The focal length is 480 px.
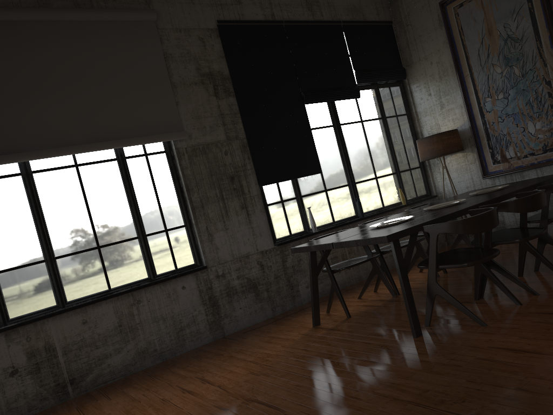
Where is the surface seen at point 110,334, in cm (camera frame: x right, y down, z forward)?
(-199, 133, 574)

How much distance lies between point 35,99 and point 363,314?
15.2 ft

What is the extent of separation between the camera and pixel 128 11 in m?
6.16

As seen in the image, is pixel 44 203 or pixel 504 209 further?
pixel 44 203

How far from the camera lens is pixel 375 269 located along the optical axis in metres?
6.40

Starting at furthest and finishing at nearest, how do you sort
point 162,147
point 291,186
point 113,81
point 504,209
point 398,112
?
point 398,112 > point 291,186 > point 162,147 > point 113,81 > point 504,209

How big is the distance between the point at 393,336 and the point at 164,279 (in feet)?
9.75

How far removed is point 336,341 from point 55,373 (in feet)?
10.4

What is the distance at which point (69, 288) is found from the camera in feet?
18.5

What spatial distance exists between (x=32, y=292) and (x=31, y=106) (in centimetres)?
214

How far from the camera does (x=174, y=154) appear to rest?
652cm

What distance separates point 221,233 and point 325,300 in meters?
1.87

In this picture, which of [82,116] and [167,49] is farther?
[167,49]

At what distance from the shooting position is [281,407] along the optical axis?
3.70 meters

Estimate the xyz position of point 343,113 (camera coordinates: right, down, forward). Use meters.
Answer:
(1.16, -1.90, 8.29)

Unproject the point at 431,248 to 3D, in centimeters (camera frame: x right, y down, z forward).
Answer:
(147, 24, 452)

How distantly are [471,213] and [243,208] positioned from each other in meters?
3.18

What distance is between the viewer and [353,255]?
7.90 m

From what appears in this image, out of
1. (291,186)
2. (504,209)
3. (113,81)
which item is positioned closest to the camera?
(504,209)

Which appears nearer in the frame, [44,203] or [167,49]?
[44,203]

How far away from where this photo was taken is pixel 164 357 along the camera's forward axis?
19.8 feet

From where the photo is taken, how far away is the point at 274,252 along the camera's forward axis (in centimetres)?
710

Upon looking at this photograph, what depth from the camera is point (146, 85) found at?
630 cm
